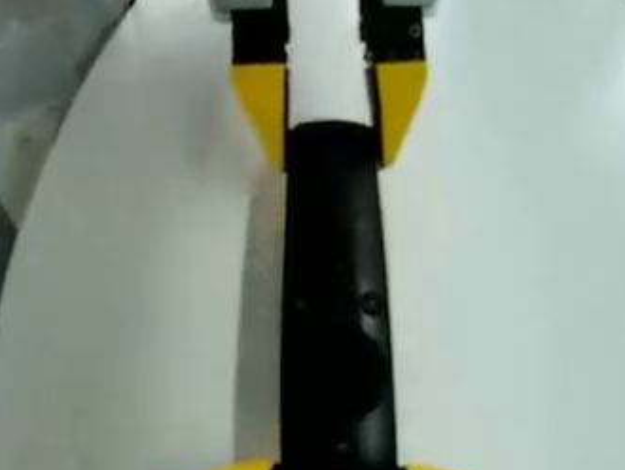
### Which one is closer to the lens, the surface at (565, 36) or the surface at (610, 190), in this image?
The surface at (610, 190)

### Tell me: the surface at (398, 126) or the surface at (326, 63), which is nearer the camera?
The surface at (398, 126)

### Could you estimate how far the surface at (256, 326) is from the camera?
17.2 centimetres

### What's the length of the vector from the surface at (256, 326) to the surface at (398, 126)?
10.5 centimetres

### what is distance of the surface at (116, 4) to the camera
26.7 centimetres

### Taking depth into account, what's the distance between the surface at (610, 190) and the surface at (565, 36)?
23.0 centimetres

